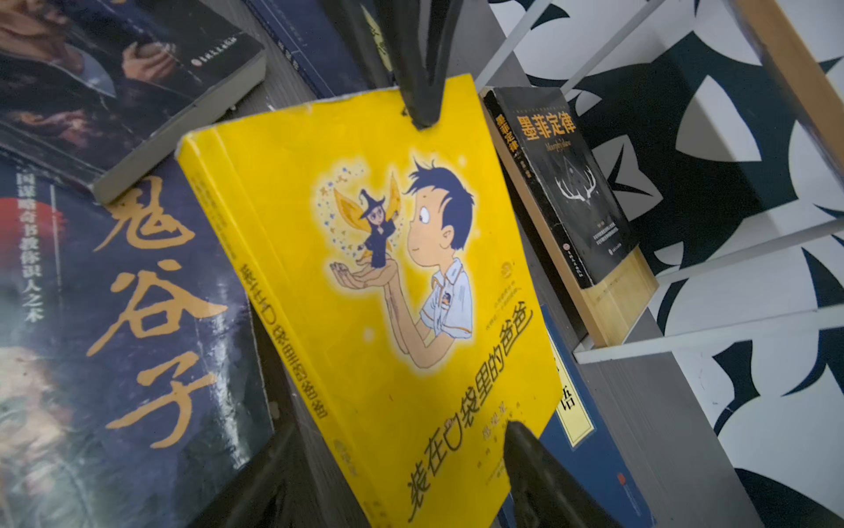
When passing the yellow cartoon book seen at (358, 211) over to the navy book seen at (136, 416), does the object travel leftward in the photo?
yes

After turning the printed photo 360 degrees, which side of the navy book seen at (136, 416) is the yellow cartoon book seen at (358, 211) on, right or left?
right

